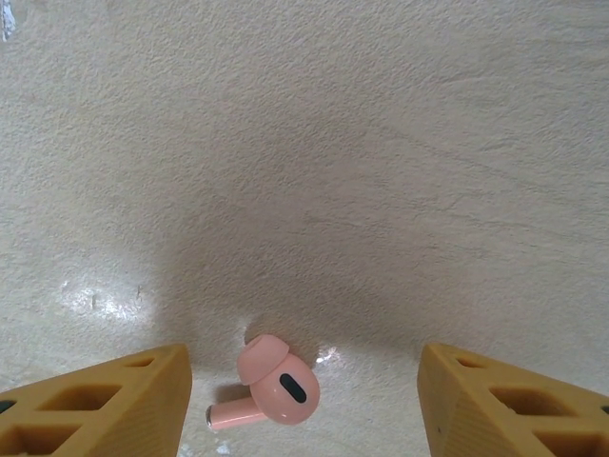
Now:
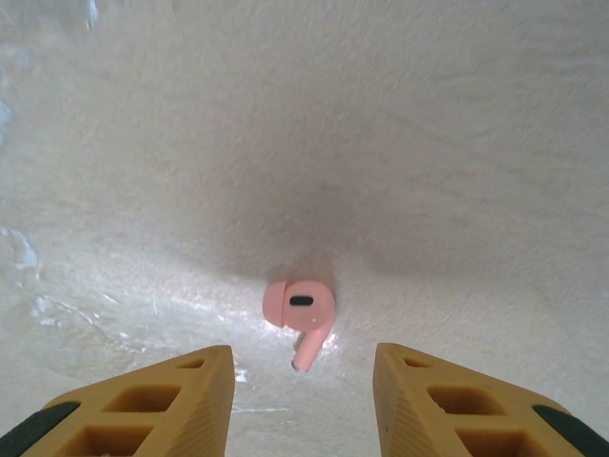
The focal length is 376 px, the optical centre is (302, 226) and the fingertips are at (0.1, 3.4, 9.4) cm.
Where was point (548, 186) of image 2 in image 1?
[583, 204]
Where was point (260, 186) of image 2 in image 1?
[230, 221]
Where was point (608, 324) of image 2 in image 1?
out of view
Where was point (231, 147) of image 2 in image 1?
[192, 176]
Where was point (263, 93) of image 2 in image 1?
[226, 110]
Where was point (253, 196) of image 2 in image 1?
[222, 234]
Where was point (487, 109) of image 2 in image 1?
[503, 114]
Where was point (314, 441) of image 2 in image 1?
out of view
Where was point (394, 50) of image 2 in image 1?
[384, 49]
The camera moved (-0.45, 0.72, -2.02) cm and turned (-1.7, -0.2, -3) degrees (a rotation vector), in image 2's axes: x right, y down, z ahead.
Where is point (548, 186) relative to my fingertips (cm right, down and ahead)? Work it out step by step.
In image 1: (583, 204)
Lens distortion: small
Without the rotation = (583, 204) rotated by (1.7, 0.2, 3) degrees = (587, 208)
Shift in x = 587 - 548 = 39 px
Pixels from centre = 587 - 302 = 285 px
Depth = (focal length * move right - pixels from centre * move ahead) / shift = (376 * (-0.45) - 285 * (-2.02)) / 39 = (-169.2 - (-575.7)) / 39 = 406.5 / 39 = 10.4 cm
Right of the camera = (x - centre x) * depth / focal length = (548 - 302) * 10.4 / 376 = 6.8 cm
Down from the camera = (y - centre y) * depth / focal length = (186 - 226) * 10.4 / 376 = -1.1 cm
From the fingertips = (right, down, depth) - fingertips = (6.8, -1.1, 10.4) - (0.1, 3.4, 9.4) = (6.7, -4.5, 1.0) cm
Would the fingertips close on that exact spot? no
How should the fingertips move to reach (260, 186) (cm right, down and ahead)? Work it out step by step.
In image 1: (230, 221)
Lens distortion: small
Without the rotation = (230, 221) rotated by (1.7, 0.2, 3) degrees = (232, 206)
Shift in x = 232 - 260 = -28 px
Pixels from centre = 232 - 302 = -70 px
Depth = (focal length * move right - pixels from centre * move ahead) / shift = (376 * (-0.45) - (-70) * (-2.02)) / (-28) = (-169.2 - 141.4) / (-28) = -310.6 / (-28) = 11.1 cm
Right of the camera = (x - centre x) * depth / focal length = (260 - 302) * 11.1 / 376 = -1.2 cm
Down from the camera = (y - centre y) * depth / focal length = (186 - 226) * 11.1 / 376 = -1.2 cm
From the fingertips = (right, down, depth) - fingertips = (-1.2, -1.2, 11.1) - (0.1, 3.4, 9.4) = (-1.3, -4.6, 1.7) cm
Would the fingertips close on that exact spot? no
